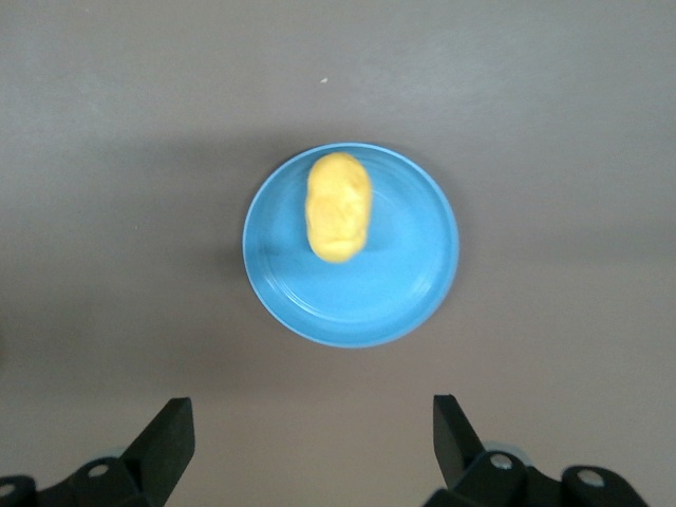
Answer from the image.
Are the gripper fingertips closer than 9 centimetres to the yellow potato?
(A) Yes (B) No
B
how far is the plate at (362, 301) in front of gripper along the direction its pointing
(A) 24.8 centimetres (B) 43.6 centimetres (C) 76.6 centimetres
A
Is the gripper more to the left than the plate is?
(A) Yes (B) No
A
